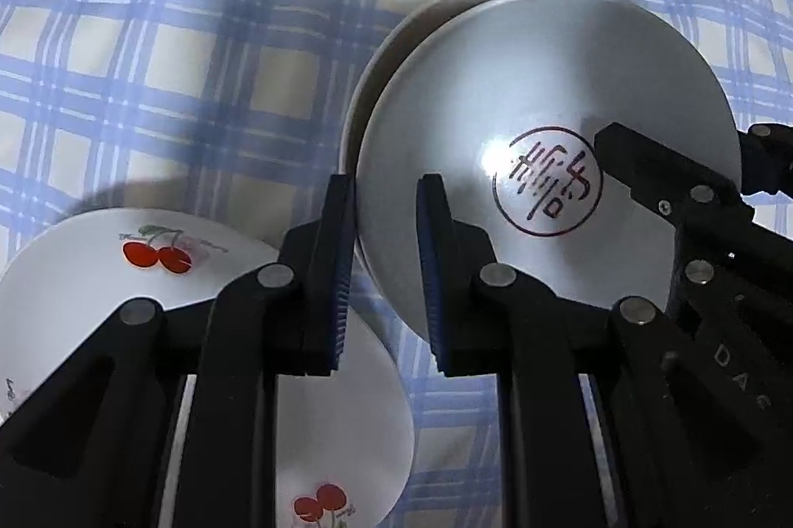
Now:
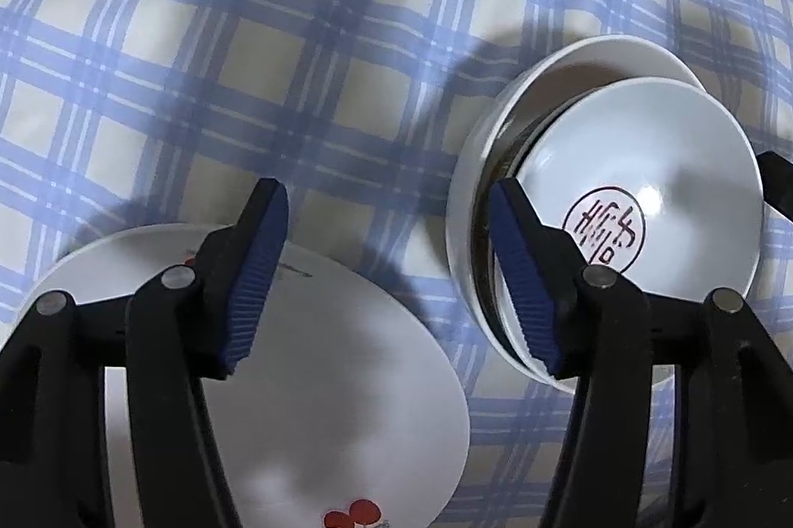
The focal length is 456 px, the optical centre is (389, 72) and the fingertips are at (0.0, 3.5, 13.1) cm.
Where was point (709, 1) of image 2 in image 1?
out of view
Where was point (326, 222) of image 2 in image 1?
[252, 203]
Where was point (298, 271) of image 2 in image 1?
[217, 247]
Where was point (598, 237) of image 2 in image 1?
[541, 185]
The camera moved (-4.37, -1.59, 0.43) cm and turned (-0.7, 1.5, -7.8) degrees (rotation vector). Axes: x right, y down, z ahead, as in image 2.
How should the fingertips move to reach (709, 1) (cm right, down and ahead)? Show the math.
Same point in image 1: out of view, so can't triangulate
Estimated depth: about 25.7 cm
Right of the camera: about 22.2 cm
Down from the camera: about -4.9 cm
From the fingertips = (right, down, depth) - fingertips = (22.2, -4.9, 25.7) - (0.0, 3.5, 13.1) = (22.2, -8.4, 12.6) cm
Would closing now pinch that exact spot? no
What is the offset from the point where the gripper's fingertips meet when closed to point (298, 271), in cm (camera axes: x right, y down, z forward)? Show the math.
Same point in image 1: (217, 247)
Lens distortion: too large to triangulate
Estimated depth: about 14.3 cm
Right of the camera: about -3.1 cm
Down from the camera: about 6.8 cm
From the fingertips = (right, down, depth) - fingertips = (-3.1, 6.8, 14.3) - (0.0, 3.5, 13.1) = (-3.1, 3.3, 1.2) cm
Would closing now pinch that exact spot? no
